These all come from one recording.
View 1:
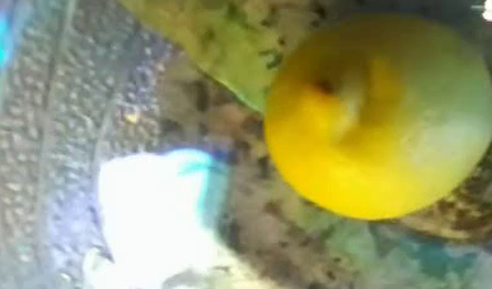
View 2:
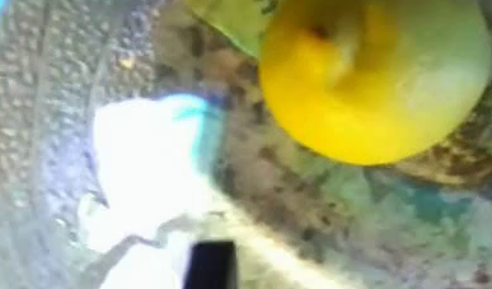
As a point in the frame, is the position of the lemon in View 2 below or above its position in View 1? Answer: above
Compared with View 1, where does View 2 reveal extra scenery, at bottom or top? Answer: bottom
